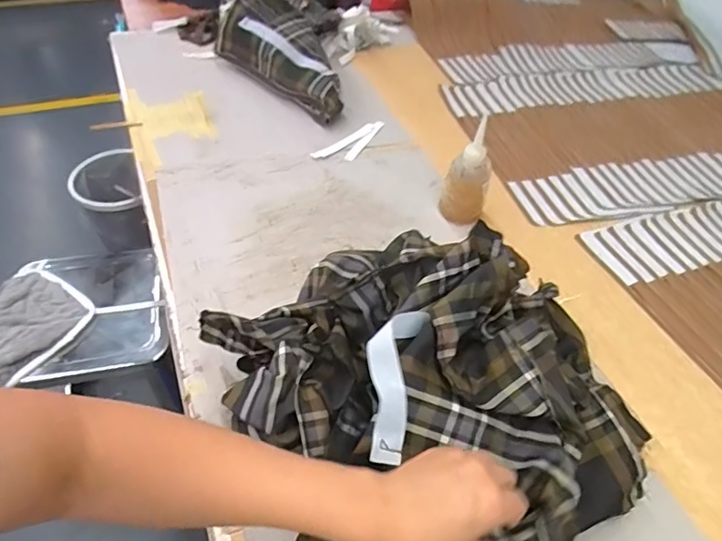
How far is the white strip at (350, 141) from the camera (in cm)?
90.3
